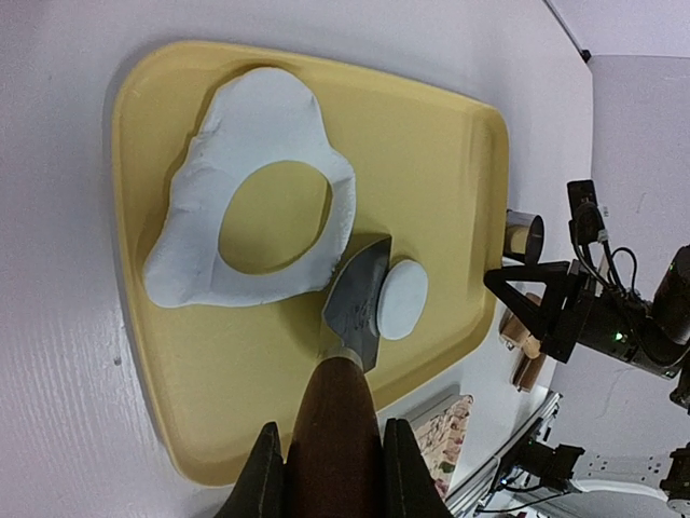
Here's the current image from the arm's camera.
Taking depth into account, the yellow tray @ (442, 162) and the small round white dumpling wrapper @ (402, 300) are 11 centimeters apart.
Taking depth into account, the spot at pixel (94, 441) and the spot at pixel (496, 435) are 55 centimeters apart.
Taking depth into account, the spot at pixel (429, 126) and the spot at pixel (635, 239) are 61 centimeters apart.
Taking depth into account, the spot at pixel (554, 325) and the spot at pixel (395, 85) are 23 centimeters apart.
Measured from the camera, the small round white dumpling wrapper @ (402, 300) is 23 centimeters away.
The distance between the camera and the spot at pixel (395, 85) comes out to 21 centimeters.
